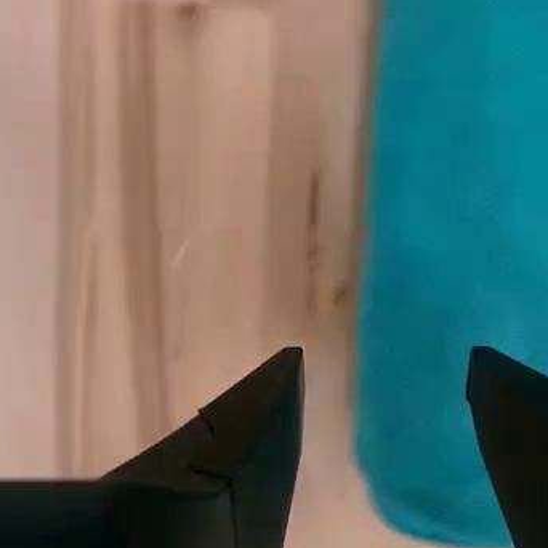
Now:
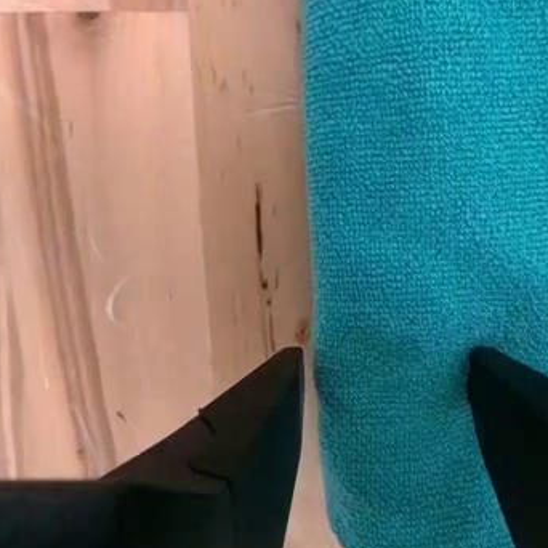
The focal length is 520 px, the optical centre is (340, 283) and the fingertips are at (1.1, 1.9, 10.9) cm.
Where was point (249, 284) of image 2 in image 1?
[298, 252]
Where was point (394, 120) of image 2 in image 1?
[447, 127]
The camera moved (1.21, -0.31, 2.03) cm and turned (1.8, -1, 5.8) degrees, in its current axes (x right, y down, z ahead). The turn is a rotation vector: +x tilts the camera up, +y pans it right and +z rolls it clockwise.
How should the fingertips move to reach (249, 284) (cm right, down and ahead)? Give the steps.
In image 1: (298, 252)
Lens distortion: small
Corrected for the turn = (298, 252) rotated by (-1.8, 1, -5.8) degrees = (305, 272)
Disparity in x = 305 - 249 = 56 px
Pixels from centre = 305 - 340 = -35 px
Depth = (focal length · move right - pixels from centre · move ahead) / disparity = (520 · 1.21 - (-35) · 2.03) / 56 = (629.2 - (-71.05)) / 56 = 700.25 / 56 = 12.5 cm
Right of the camera = (x - centre x) · depth / focal length = (249 - 340) · 12.5 / 520 = -2.2 cm
Down from the camera = (y - centre y) · depth / focal length = (284 - 283) · 12.5 / 520 = 0.0 cm
Offset = (right, down, depth) - fingertips = (-2.2, 0.0, 12.5) - (1.1, 1.9, 10.9) = (-3.3, -1.9, 1.6) cm
If I closed now, would that point be between the fingertips? no
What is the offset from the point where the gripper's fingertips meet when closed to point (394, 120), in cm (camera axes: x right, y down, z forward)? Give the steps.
In image 1: (447, 127)
Lens distortion: small
Corrected for the turn = (447, 127) rotated by (-1.8, 1, -5.8) degrees = (440, 134)
Disparity in x = 440 - 394 = 46 px
Pixels from centre = 440 - 340 = 100 px
Depth = (focal length · move right - pixels from centre · move ahead) / disparity = (520 · 1.21 - 100 · 2.03) / 46 = (629.2 - 203) / 46 = 426.2 / 46 = 9.3 cm
Right of the camera = (x - centre x) · depth / focal length = (394 - 340) · 9.3 / 520 = 1.0 cm
Down from the camera = (y - centre y) · depth / focal length = (120 - 283) · 9.3 / 520 = -2.9 cm
Offset = (right, down, depth) - fingertips = (1.0, -2.9, 9.3) - (1.1, 1.9, 10.9) = (-0.1, -4.8, -1.6) cm
If I closed now, would that point be between the fingertips? no
